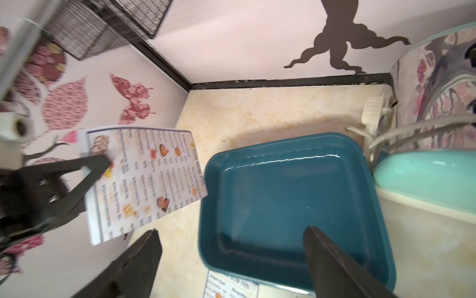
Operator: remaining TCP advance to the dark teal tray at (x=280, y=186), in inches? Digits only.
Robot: 10.2
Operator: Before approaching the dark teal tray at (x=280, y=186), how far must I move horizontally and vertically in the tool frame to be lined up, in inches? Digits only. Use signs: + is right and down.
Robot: (4.5, 7.1)
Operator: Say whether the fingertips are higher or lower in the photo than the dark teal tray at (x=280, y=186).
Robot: lower
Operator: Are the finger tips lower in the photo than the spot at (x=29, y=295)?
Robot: no
